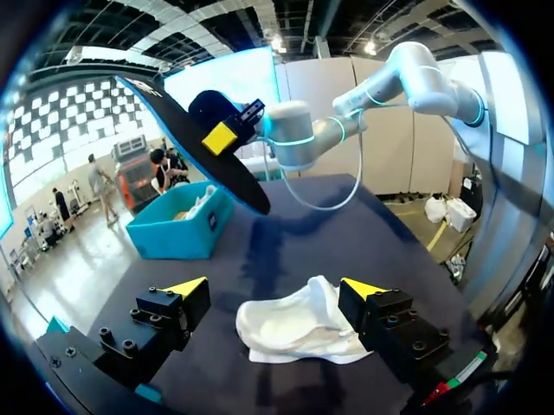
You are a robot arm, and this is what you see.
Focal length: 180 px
1. What is the depth value of the insole @ (199, 143)? No need to be exact.
15 cm, roughly.
2. Of the white shoe @ (299, 328) and the surface at (151, 169), which is a longer way from the camera?
It would be the surface at (151, 169).
3. At what distance from the camera does the surface at (385, 150) appear? No need to be exact.
191 cm or so.
4. Compute the depth of the surface at (202, 358) in camera coordinates. No need to be exact.
It's roughly 24 cm from the lens.
